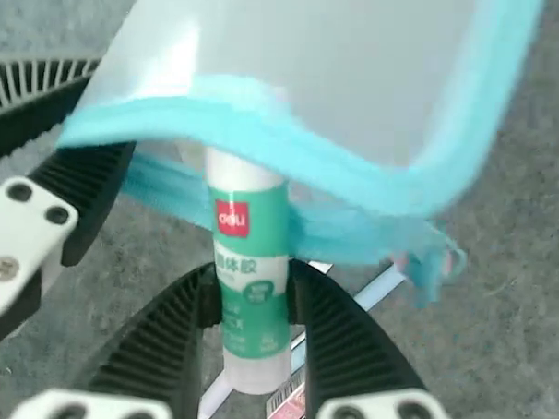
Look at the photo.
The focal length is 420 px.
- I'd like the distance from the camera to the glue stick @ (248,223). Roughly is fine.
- The glue stick @ (248,223) appears at a camera distance of 111mm.
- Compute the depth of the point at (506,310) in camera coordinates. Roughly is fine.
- In this image, the depth of the point at (506,310) is roughly 269mm.
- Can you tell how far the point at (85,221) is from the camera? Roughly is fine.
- Looking through the camera, the point at (85,221) is about 123mm away.
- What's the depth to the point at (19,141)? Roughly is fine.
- From where the picture was taken, the point at (19,141) is about 148mm away.
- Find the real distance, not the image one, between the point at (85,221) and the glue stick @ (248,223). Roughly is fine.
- The distance from the point at (85,221) to the glue stick @ (248,223) is 50mm.
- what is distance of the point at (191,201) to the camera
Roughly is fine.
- The estimated depth of the point at (191,201) from the camera is 170mm.
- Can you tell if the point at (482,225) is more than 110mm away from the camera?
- Yes.
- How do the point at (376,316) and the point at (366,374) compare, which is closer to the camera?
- In the depth comparison of the point at (376,316) and the point at (366,374), the closer one is the point at (366,374).
